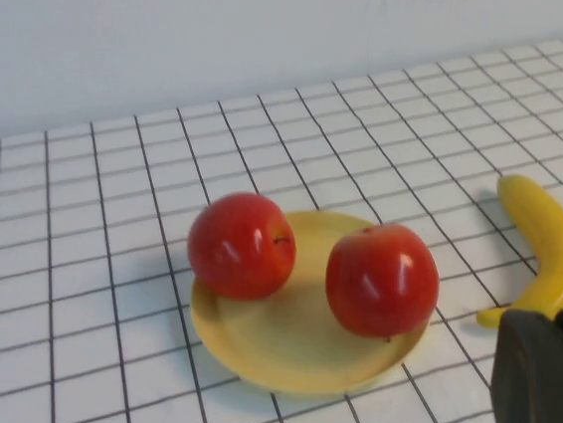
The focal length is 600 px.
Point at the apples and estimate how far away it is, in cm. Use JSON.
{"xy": [241, 244], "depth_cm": 42.4}
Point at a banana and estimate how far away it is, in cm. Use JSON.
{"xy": [544, 251], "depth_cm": 46.6}
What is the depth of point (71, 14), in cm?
60.8
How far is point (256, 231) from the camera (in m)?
0.428
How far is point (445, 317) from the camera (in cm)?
45.5
